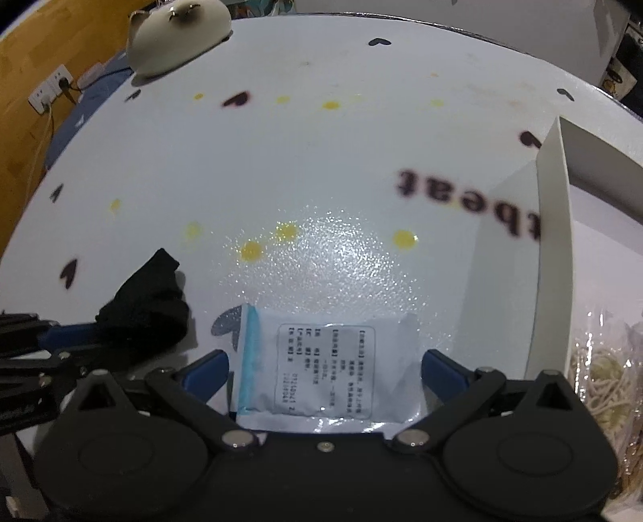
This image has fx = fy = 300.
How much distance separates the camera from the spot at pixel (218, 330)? 17.2 cm, roughly.
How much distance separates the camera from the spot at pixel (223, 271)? 18.6 cm, roughly.
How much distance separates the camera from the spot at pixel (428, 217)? 18.6 cm, roughly.
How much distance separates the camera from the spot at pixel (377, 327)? 16.0 cm, roughly.
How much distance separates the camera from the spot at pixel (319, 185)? 20.4 cm, roughly.
